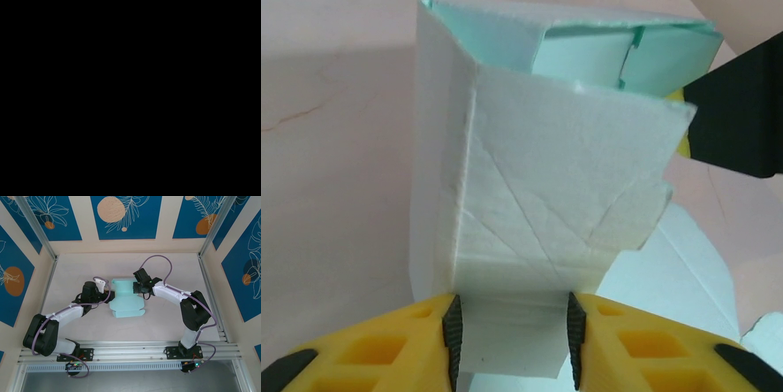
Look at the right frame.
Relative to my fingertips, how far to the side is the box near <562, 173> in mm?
Right: 10 millimeters.

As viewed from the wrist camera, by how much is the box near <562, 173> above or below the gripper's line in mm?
Up: 41 millimeters.

